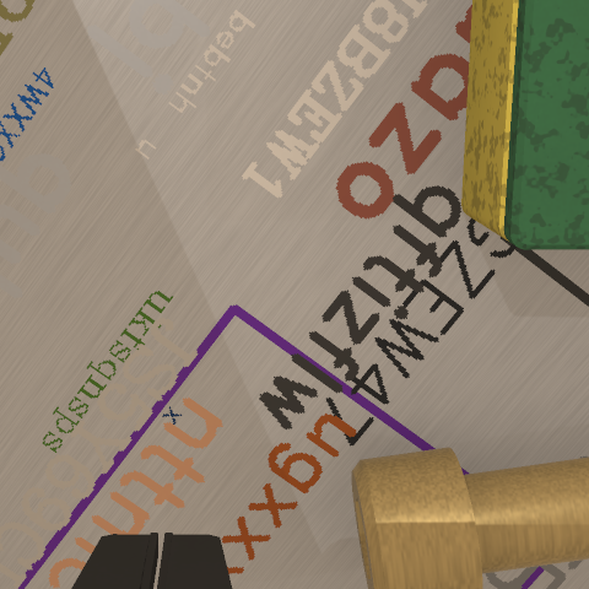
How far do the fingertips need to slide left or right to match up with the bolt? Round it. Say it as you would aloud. Seven centimetres to the right.
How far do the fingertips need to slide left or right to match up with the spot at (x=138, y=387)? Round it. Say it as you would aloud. One centimetre to the left.
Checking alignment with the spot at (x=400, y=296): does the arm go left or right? Right.
